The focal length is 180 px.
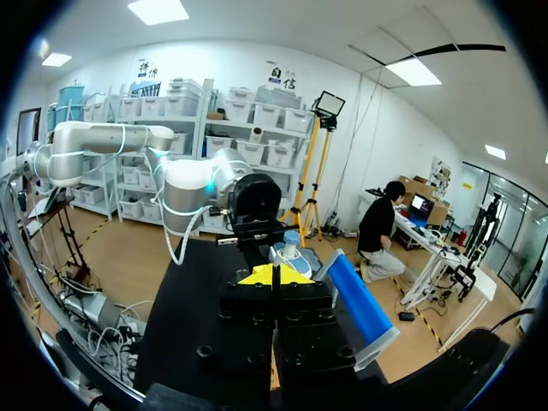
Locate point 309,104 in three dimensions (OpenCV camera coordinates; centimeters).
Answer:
(43.2, -130.7, 219.3)

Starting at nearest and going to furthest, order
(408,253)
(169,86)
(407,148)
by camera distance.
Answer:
1. (169,86)
2. (408,253)
3. (407,148)

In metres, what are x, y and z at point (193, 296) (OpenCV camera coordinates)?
(-0.291, 0.333, 0.508)

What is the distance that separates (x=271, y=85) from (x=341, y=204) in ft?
6.804

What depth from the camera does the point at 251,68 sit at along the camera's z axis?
1.895 meters

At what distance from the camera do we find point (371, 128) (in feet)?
8.062

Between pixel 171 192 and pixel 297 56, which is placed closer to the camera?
pixel 171 192

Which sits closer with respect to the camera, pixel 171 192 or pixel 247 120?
pixel 171 192

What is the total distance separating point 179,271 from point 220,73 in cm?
234.0

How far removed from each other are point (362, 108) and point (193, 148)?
2443 mm

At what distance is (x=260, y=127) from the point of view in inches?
68.87

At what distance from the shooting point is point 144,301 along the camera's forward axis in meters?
0.983

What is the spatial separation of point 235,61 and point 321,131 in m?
1.552

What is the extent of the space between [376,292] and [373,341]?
1811mm

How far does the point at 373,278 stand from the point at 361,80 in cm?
278.9

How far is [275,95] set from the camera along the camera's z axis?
2081mm

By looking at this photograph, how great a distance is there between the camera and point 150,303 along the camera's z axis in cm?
100.1

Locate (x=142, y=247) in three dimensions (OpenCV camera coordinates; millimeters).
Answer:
(-1517, 538, 1560)

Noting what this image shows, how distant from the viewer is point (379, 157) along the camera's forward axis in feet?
8.701

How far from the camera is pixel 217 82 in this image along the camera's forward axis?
6.213 ft

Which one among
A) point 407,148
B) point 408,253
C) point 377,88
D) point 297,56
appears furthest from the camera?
point 407,148

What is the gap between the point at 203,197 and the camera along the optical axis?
0.370 meters

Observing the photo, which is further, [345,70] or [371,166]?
[371,166]
